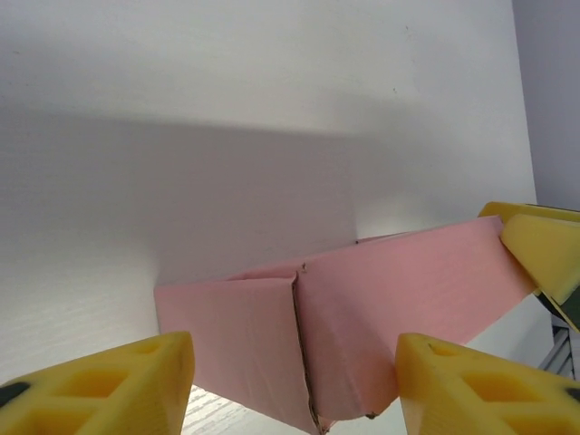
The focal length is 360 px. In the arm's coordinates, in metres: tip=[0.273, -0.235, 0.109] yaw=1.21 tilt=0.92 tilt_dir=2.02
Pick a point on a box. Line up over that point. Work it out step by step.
Box: at (362, 317)
Going straight down, the gripper lands at: (275, 344)
Gap right in the picture ≈ 0.017 m
Gap up in the picture ≈ 0.008 m
Picture right, in the arm's axes = (cos(yaw), sin(yaw)) = (cos(1.21), sin(1.21)) = (0.353, 0.936)
Picture up, in the arm's axes = (-sin(yaw), cos(yaw)) = (-0.936, 0.353)
Move = gap right × picture right + gap up × picture up = 0.017 × (0.353, 0.936) + 0.008 × (-0.936, 0.353) = (-0.001, 0.019) m
New position = tip + move = (0.273, -0.235) + (-0.001, 0.019) = (0.272, -0.216) m
Length of the move = √((-0.001)² + 0.019²) = 0.019 m
Already lined up (within 0.02 m)? 0.019 < 0.02, so yes
